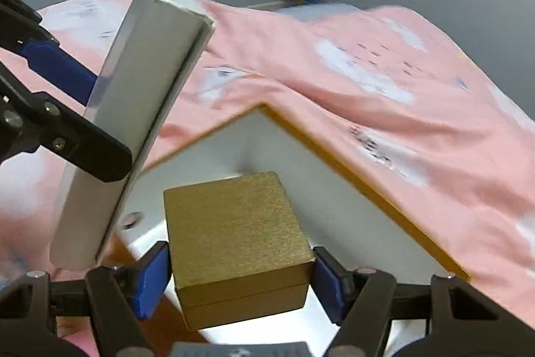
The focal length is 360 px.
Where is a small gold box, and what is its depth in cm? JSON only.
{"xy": [233, 227], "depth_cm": 14.2}
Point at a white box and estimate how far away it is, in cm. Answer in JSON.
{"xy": [133, 130], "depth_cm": 14.5}
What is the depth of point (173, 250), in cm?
13.3
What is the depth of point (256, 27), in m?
0.642
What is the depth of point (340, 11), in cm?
107.2
